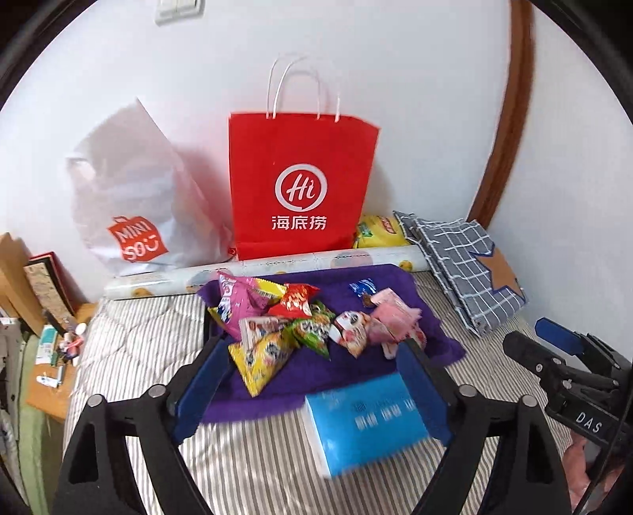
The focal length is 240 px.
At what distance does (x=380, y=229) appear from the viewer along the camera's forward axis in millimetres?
515

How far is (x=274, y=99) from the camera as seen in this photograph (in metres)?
0.347

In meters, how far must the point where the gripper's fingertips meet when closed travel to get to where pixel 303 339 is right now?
0.176

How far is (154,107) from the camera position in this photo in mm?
288

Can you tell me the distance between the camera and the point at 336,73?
329 mm

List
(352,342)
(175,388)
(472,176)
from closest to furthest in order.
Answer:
(175,388)
(352,342)
(472,176)

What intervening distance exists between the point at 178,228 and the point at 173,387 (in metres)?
0.327

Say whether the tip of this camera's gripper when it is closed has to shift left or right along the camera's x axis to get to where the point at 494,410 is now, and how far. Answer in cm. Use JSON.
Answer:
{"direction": "right", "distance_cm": 6.2}

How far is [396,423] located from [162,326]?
13.79 inches

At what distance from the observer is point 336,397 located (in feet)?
0.721

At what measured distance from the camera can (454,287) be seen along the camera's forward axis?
39.5 centimetres

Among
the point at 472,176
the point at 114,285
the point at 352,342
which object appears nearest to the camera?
the point at 352,342

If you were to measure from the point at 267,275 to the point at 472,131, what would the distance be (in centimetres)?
61.7

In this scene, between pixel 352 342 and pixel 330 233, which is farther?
pixel 330 233

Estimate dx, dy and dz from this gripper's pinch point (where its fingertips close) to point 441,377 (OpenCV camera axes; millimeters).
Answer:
(49, 4, -54)

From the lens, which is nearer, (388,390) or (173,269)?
(388,390)

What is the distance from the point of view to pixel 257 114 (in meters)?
0.337

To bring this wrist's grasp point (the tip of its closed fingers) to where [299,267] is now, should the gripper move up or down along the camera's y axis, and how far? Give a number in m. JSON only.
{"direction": "up", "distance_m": 0.047}

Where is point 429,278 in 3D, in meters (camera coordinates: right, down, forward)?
(0.253, 0.006, 0.478)

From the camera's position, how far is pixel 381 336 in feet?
1.030

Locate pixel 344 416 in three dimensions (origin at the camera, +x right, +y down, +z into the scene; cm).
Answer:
(3.2, 13.4, 20.3)

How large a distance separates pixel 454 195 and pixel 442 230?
16.4 centimetres

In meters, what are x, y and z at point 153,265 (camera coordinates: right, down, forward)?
(-0.271, -0.017, 0.354)

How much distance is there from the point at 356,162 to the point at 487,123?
18.28 inches

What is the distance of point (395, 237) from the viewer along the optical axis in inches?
20.34

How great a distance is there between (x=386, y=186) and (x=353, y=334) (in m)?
0.389
